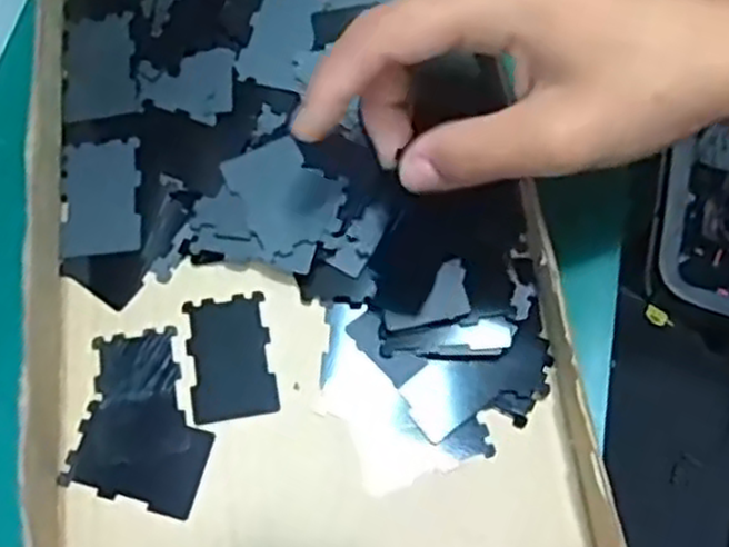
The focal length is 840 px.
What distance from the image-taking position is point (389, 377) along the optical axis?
1.119 feet

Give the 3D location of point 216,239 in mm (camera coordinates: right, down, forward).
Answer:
(-62, -14, 353)

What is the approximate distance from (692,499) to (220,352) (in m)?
0.317

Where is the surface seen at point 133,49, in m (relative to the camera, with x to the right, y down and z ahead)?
(-0.105, -0.102, 0.384)

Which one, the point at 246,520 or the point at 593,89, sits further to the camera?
the point at 246,520

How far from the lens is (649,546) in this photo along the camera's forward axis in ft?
1.608

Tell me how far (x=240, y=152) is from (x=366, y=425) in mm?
131

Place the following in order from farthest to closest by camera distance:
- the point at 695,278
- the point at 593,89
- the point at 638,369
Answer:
the point at 695,278
the point at 638,369
the point at 593,89

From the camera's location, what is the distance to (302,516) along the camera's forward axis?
12.56 inches

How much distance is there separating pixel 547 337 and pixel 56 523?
20.5 centimetres

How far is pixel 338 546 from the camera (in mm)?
315

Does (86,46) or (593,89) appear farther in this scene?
(86,46)

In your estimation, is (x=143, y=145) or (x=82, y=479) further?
(x=143, y=145)

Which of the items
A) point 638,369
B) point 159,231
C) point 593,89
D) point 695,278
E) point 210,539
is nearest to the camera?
point 593,89

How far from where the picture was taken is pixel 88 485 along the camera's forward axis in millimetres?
321

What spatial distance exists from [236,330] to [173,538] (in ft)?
0.276

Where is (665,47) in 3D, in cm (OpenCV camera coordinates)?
(9.8, -7.3, 27.3)

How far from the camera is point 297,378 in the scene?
1.111 feet

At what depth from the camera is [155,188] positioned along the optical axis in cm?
36.3

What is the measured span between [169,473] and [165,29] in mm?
201

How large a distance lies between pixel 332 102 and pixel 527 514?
171mm

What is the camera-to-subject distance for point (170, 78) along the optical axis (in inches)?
15.08

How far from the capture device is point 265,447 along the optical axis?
0.329 meters
